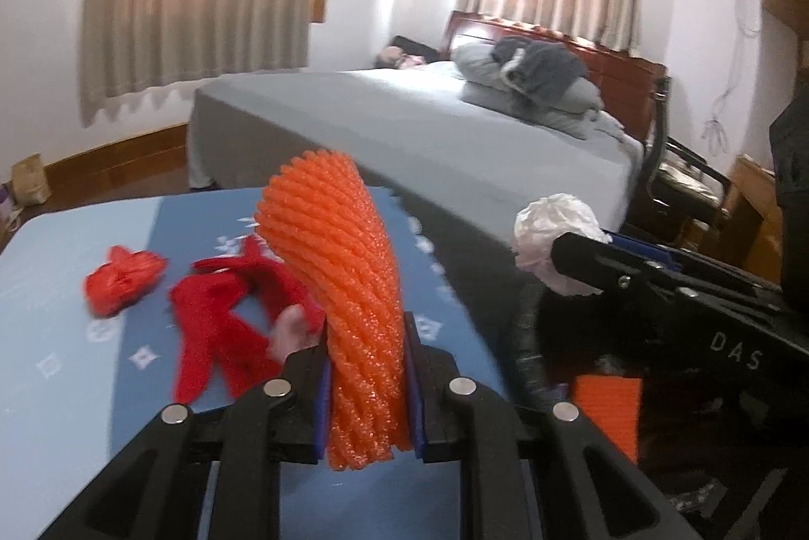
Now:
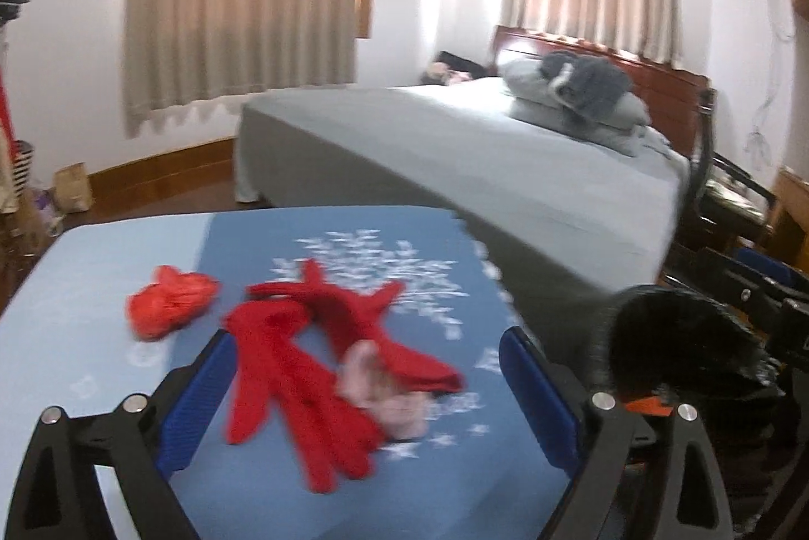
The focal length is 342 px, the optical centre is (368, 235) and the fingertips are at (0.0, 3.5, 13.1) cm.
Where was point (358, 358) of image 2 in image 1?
[287, 322]
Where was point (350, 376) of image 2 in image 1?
[280, 340]
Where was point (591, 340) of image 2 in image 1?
[521, 312]
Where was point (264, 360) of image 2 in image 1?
[205, 328]
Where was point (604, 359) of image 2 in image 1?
[533, 330]
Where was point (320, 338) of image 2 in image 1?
[256, 306]
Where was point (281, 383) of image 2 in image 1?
[221, 348]
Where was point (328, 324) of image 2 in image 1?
[263, 294]
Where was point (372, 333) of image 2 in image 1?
[301, 300]
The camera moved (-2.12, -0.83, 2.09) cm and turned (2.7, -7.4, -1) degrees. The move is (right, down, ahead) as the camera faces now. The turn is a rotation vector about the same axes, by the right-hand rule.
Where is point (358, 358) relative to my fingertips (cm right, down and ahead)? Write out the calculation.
In image 1: (287, 322)
Lens distortion: too large to triangulate
Depth ≈ 20.7 cm
Right of the camera ≈ -0.6 cm
Down from the camera ≈ 7.8 cm
From the fingertips = (right, down, depth) − fingertips = (-0.6, 7.8, 20.7) − (0.0, 3.5, 13.1) = (-0.6, 4.3, 7.6) cm
Between the fingers? no
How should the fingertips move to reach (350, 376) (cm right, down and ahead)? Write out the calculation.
In image 1: (280, 340)
Lens distortion: too large to triangulate
Depth ≈ 20.3 cm
Right of the camera ≈ -1.1 cm
Down from the camera ≈ 8.9 cm
From the fingertips = (right, down, depth) − fingertips = (-1.1, 8.9, 20.3) − (0.0, 3.5, 13.1) = (-1.1, 5.4, 7.2) cm
Between the fingers? no
